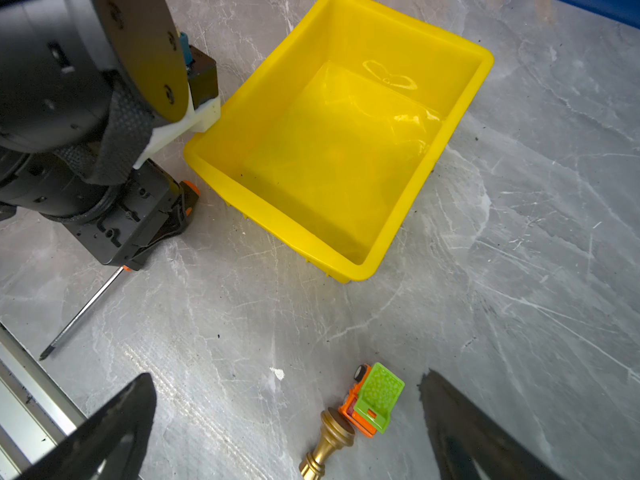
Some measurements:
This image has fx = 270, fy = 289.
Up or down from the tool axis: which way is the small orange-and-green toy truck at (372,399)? Go down.
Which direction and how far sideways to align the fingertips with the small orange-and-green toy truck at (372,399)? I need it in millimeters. My estimate is 64 millimeters to the right.
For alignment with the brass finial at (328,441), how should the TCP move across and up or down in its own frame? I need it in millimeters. Move the gripper 29 millimeters to the right and 147 millimeters down.
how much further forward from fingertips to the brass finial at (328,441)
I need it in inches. 2.5 inches in the pointing direction.
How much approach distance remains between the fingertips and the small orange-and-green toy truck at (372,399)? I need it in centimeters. Around 7.6 centimeters to go.
